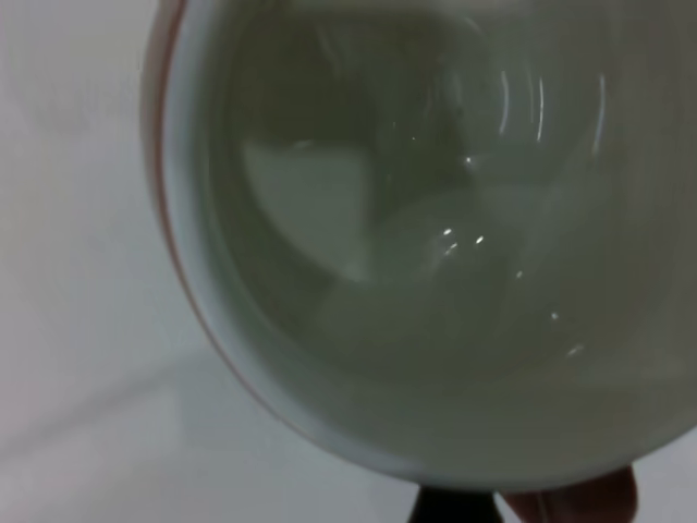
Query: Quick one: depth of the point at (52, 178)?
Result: It's 144 millimetres away.
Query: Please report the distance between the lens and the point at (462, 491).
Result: Somewhere near 94 millimetres.
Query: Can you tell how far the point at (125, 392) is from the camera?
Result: Close to 162 millimetres.
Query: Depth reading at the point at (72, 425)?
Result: Depth: 162 millimetres.
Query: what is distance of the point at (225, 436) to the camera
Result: Approximately 170 millimetres.
